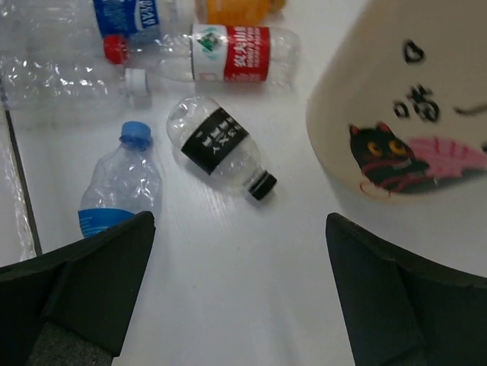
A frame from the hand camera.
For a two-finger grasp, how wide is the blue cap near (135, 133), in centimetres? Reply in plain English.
In reality, the blue cap near (135, 133) is 3.2 centimetres wide.
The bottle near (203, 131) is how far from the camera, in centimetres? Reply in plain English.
The camera is separated from the bottle near (203, 131) by 30.5 centimetres.
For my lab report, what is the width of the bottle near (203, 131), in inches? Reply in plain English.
Side to side, the width of the bottle near (203, 131) is about 2.4 inches.
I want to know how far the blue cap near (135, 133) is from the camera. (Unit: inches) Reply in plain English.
The blue cap near (135, 133) has a depth from the camera of 12.9 inches.
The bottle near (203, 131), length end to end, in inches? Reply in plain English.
A ruler laid along the bottle near (203, 131) would read about 5.6 inches.
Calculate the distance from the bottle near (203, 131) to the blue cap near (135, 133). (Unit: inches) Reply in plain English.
The Euclidean distance from the bottle near (203, 131) to the blue cap near (135, 133) measures 3.2 inches.
